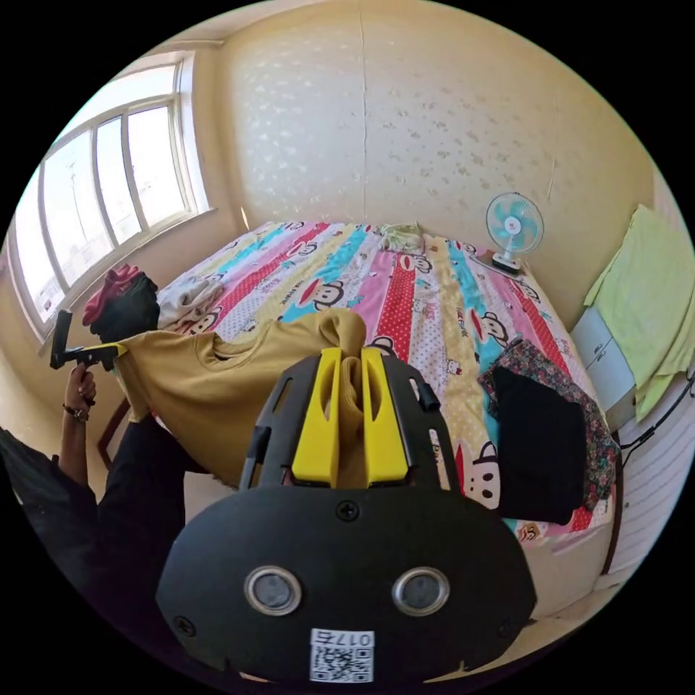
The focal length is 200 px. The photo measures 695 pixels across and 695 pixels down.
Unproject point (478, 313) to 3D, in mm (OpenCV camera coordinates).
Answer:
(508, -166, 690)

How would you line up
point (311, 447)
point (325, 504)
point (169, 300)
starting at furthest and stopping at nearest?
1. point (169, 300)
2. point (311, 447)
3. point (325, 504)

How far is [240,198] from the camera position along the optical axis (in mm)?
1426

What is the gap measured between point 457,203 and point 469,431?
4.627 feet

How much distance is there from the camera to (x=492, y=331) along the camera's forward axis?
620 mm

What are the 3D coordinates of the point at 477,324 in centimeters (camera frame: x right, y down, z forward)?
(46.5, -11.1, 64.4)

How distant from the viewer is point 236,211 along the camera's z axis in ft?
5.00

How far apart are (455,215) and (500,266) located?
0.48 m

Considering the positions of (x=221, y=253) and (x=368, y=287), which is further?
(x=221, y=253)

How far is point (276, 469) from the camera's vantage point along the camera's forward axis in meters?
0.06

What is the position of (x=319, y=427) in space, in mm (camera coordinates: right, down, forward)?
(-11, 27, 73)

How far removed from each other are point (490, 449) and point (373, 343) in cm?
41.1

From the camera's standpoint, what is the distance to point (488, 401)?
45.5cm

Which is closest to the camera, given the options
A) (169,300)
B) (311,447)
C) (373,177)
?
(311,447)

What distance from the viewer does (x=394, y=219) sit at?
126.0cm

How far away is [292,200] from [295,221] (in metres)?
0.19

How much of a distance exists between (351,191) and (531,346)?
147.3 centimetres

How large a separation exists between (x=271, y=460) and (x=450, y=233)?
1622 millimetres

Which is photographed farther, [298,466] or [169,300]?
[169,300]

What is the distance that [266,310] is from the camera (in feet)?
2.32

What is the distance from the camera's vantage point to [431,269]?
2.996 feet

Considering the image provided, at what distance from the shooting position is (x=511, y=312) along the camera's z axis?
694 mm

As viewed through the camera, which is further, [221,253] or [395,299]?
[221,253]
